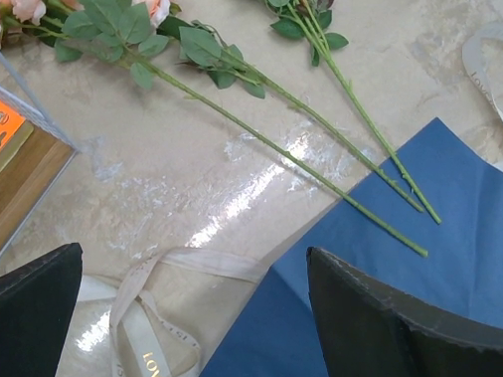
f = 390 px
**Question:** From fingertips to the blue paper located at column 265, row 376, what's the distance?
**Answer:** 14.9 cm

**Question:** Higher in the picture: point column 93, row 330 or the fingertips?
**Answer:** the fingertips

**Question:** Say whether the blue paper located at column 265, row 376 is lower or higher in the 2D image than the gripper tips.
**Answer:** lower

